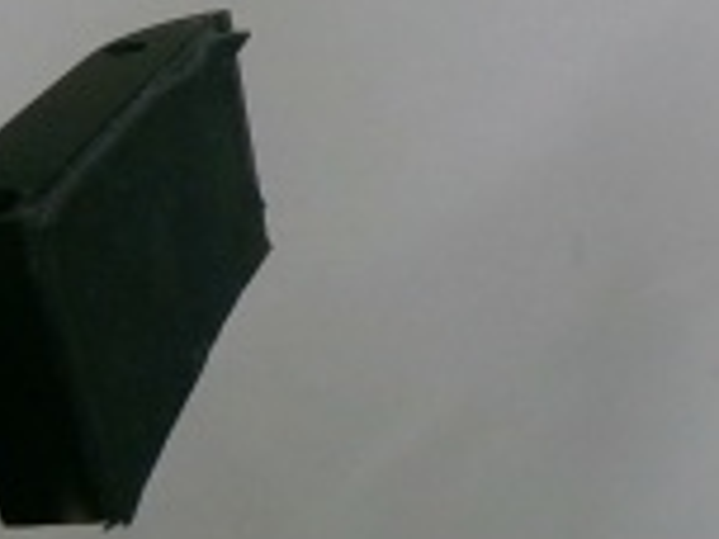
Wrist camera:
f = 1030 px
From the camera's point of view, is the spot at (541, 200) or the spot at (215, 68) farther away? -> The spot at (541, 200).
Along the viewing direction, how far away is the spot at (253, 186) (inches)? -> 4.4 in.
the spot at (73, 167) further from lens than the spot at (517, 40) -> Nope.
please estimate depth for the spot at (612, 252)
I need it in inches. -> 7.0 in.
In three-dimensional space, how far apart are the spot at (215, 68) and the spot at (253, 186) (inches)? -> 0.6 in.
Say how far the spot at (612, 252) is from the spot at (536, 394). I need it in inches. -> 1.2 in.
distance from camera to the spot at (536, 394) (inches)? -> 6.7 in.
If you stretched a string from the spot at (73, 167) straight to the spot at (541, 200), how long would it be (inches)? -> 4.6 in.
